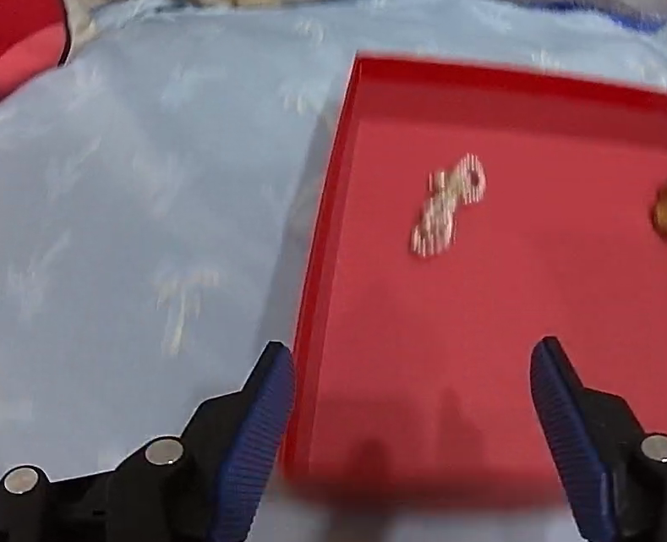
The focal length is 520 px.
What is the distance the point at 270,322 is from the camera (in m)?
0.23

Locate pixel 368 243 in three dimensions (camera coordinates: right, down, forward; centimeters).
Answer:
(1.7, -1.3, 25.4)

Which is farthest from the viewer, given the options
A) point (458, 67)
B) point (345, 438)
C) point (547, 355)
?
point (458, 67)

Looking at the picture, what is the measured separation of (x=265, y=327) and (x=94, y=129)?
7.55 inches

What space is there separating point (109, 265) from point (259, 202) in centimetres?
8.6

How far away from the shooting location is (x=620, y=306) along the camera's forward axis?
0.735 feet

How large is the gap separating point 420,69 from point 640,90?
0.14 meters

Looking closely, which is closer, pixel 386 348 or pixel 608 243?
pixel 386 348

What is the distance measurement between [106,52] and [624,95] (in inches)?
14.60

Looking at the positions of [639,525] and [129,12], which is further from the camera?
[129,12]

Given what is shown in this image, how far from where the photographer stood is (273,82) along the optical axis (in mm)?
332

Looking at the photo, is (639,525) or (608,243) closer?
(639,525)

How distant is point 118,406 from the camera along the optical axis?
201 mm

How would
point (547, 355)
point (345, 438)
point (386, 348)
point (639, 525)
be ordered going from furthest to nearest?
1. point (386, 348)
2. point (345, 438)
3. point (547, 355)
4. point (639, 525)

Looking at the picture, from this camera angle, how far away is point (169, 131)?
0.995ft

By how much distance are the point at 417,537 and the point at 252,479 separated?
10.4 cm

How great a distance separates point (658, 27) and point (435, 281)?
0.34 m

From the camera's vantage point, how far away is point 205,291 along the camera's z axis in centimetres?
23.9

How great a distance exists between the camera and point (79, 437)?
0.19 metres

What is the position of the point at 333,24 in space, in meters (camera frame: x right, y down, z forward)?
(-0.004, -0.191, 0.376)

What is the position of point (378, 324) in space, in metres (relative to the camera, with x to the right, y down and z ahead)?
(0.019, 0.023, 0.224)

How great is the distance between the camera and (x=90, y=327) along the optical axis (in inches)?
8.87

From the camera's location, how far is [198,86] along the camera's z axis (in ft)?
1.08
